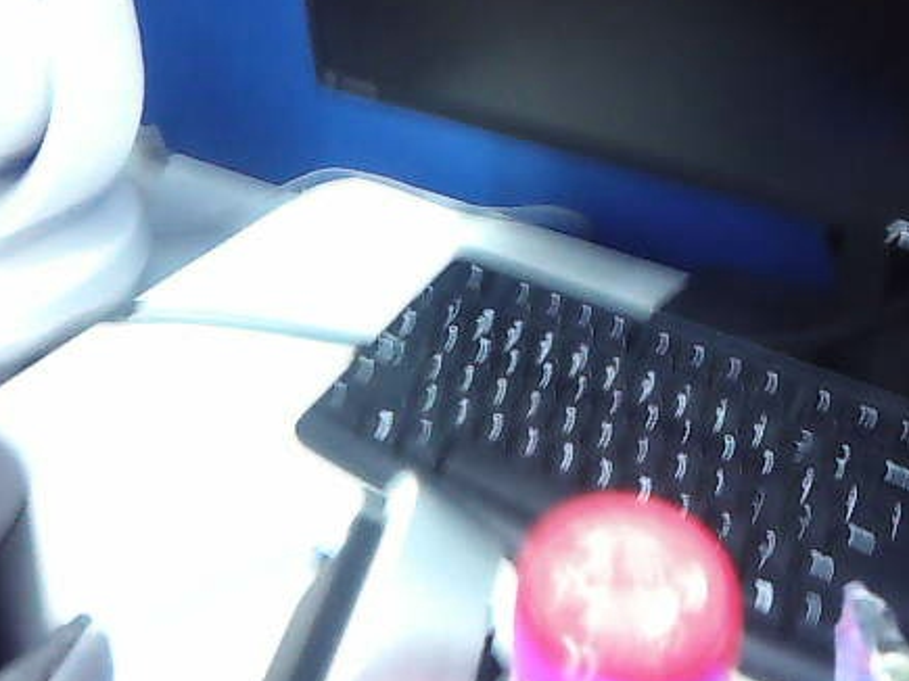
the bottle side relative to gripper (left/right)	Right.
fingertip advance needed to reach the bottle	2.0 cm.
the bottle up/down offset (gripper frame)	Down: 2.9 cm.
